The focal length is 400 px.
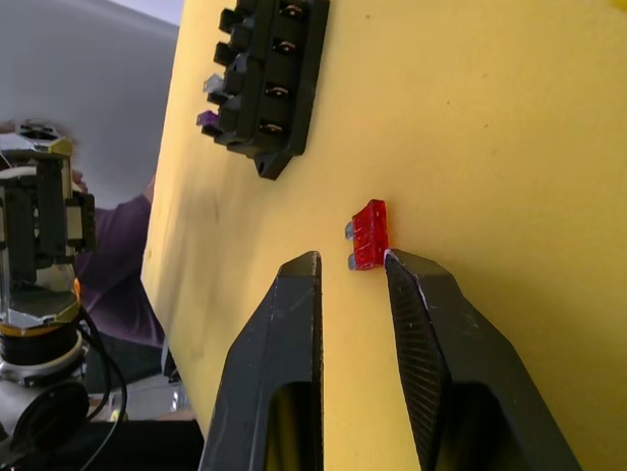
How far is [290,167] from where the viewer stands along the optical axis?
0.557ft

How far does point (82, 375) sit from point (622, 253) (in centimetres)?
42.0

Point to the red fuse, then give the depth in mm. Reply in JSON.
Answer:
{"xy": [369, 234], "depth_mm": 111}

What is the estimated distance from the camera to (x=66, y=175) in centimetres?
22.6

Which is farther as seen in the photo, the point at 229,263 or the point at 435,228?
the point at 229,263

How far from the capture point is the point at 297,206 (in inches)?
6.34

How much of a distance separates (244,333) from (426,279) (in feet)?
0.124

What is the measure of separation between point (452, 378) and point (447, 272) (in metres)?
0.026

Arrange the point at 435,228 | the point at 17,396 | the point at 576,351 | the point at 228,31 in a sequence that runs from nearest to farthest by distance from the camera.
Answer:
the point at 576,351, the point at 435,228, the point at 228,31, the point at 17,396

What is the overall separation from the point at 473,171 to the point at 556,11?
0.033 m

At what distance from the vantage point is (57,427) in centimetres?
34.3

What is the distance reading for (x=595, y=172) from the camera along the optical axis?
0.065 metres

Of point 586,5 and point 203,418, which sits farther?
point 203,418

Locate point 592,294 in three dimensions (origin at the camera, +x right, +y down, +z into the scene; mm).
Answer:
(45, 9, 63)

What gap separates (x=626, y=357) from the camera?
5.9 centimetres

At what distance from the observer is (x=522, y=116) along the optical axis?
0.253 ft

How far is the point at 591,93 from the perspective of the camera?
66 mm

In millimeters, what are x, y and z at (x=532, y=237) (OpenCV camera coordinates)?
(40, 0, 72)
